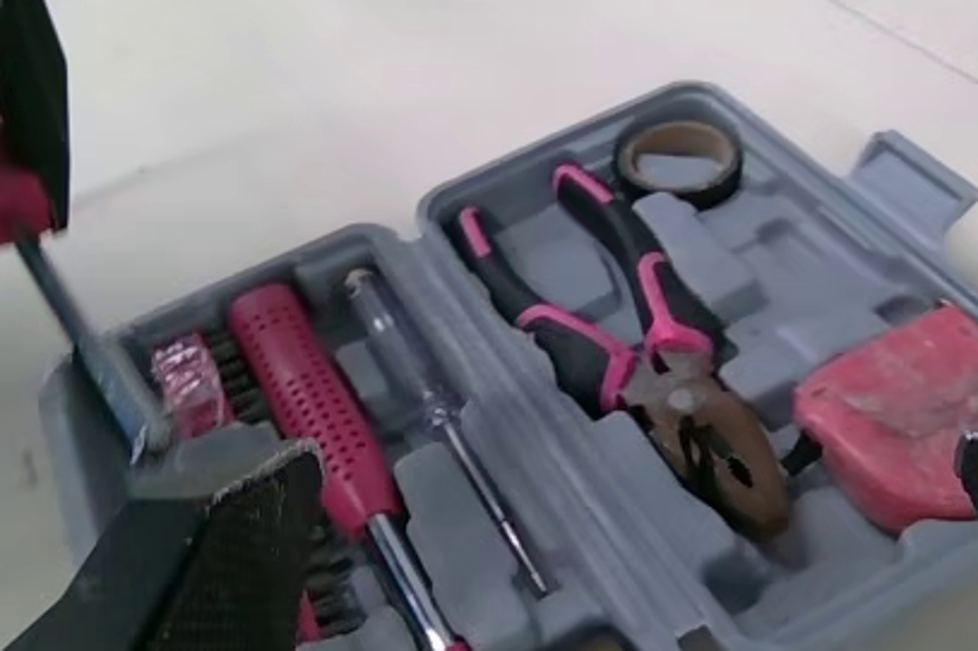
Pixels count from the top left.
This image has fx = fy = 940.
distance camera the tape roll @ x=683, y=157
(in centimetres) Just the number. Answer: 33.1
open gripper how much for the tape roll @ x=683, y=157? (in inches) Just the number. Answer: 1.7
